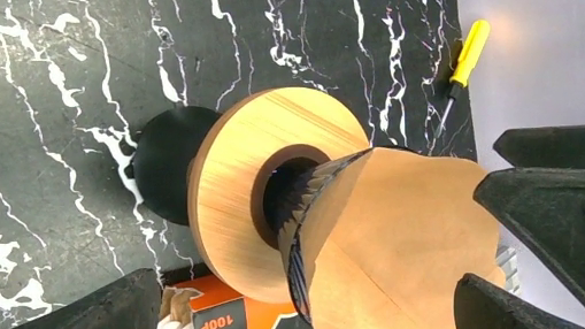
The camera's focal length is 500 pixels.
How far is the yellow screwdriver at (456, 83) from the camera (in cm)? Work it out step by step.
True size ≈ 14.4 cm
Opposite edges: (433, 138), (484, 19)
Size in pixels = √((484 - 433)² + (138 - 19)²) = 129 px
Distance = focal length × true size / size in pixels = 500 × 14.4 / 129 = 55.8 cm
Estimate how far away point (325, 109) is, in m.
0.277
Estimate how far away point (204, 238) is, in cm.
24.6
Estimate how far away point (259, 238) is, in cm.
26.6
